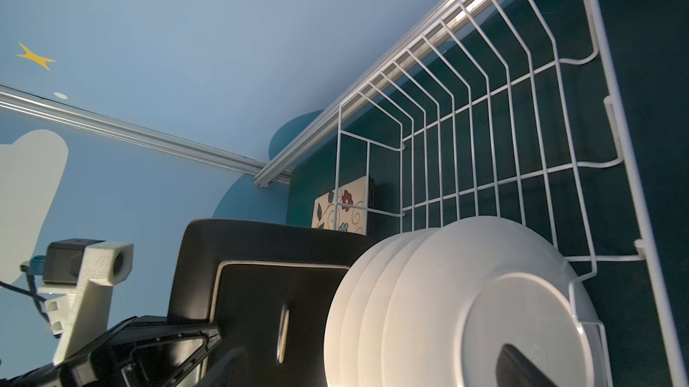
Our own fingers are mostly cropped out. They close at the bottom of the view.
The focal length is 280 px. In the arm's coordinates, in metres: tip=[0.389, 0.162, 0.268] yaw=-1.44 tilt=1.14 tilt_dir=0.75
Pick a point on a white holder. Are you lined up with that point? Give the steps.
White holder: pixel (88, 283)
Going straight down, the gripper lands at: (561, 346)
Error right in the image ≈ -0.225 m
Error up in the image ≈ 0.037 m
Image right, in the arm's axes = (cos(yaw), sin(yaw)) = (cos(-1.44), sin(-1.44)) = (0.130, -0.991)
Image up, in the arm's axes = (-sin(yaw), cos(yaw)) = (0.991, 0.130)
Move = error right * image right + error up * image up = -0.225 * (0.130, -0.991) + 0.037 * (0.991, 0.130) = (0.007, 0.228) m
Target = tip + move = (0.389, 0.162) + (0.007, 0.228) = (0.396, 0.390) m
Length of the move = sqrt(0.007^2 + 0.228^2) = 0.228 m
Lined up (within 0.02 m)? 0.228 >= 0.02, so no
